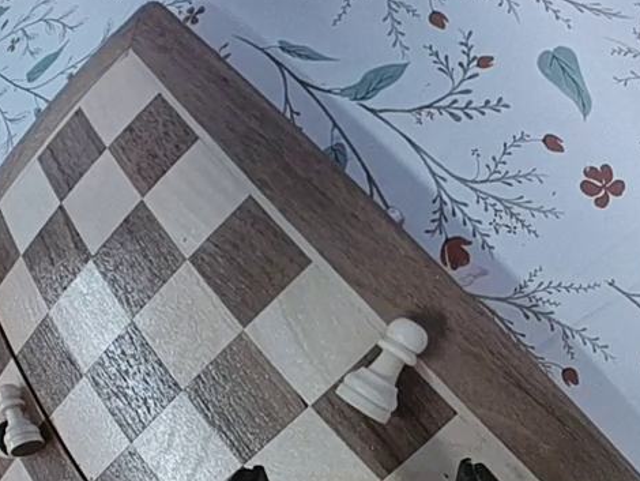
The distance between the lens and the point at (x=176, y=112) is 16 cm.
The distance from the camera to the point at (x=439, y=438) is 12 cm.
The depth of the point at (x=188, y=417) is 14 cm.
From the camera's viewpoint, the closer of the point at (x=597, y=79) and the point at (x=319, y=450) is the point at (x=319, y=450).
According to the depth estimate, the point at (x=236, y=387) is 14 cm from the camera.
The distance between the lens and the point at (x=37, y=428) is 15 cm.
